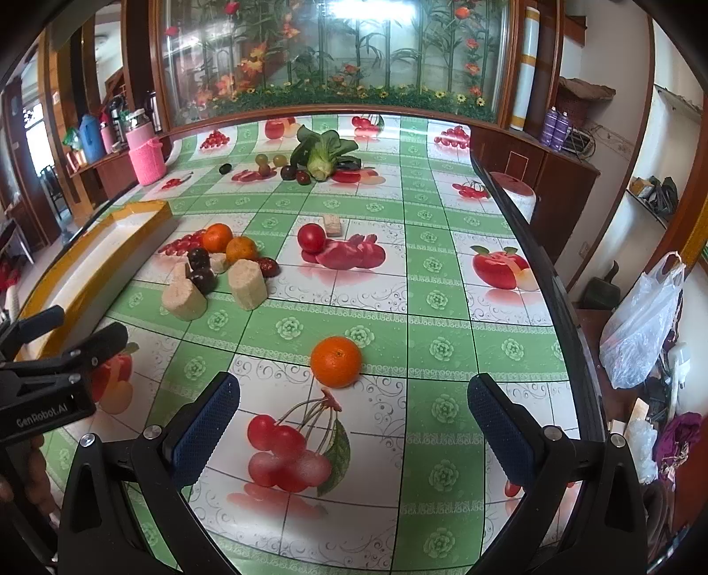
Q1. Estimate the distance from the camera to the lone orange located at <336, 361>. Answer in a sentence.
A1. The photo places the lone orange located at <336, 361> at a depth of 6.5 inches.

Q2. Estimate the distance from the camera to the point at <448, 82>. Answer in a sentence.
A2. The photo places the point at <448, 82> at a depth of 37.1 inches.

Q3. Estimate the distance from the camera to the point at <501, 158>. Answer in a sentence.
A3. The photo places the point at <501, 158> at a depth of 41.9 inches.

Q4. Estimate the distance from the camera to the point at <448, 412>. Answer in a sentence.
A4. The photo places the point at <448, 412> at a depth of 6.6 inches.

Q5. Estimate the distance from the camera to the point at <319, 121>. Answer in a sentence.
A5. The photo places the point at <319, 121> at a depth of 19.7 inches.

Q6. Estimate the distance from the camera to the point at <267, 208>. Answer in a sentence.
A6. The photo places the point at <267, 208> at a depth of 13.4 inches.

